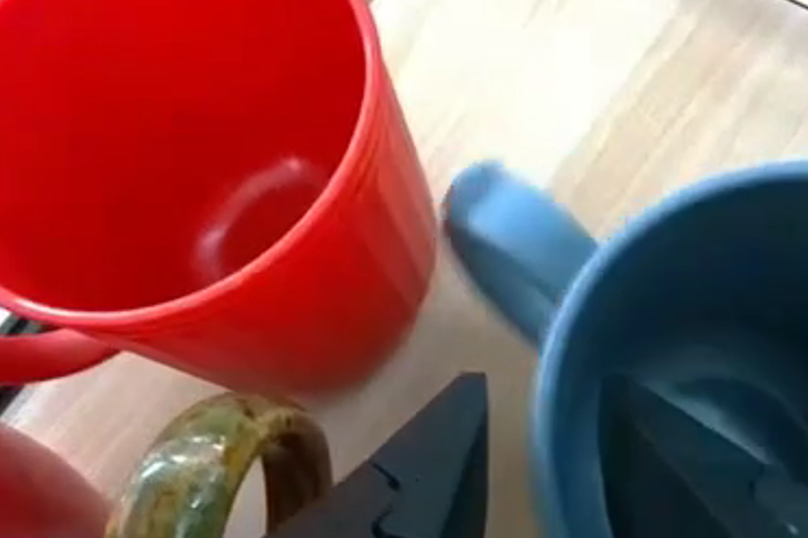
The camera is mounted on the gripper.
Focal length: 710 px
Which direction, left or right, would the handle located at (236, 430) travel in this view if relocated to the gripper's other side?
right

With y pointing up, when moving the mouse from the red mug located at (173, 184) to the handle located at (236, 430), is the vertical offset negative or positive?
negative

Is the pixel column number of the handle located at (236, 430) higher than that of the image's centre column?
no

When painting this scene from back to front, would the handle located at (236, 430) be painted before the red mug located at (173, 184)?
no

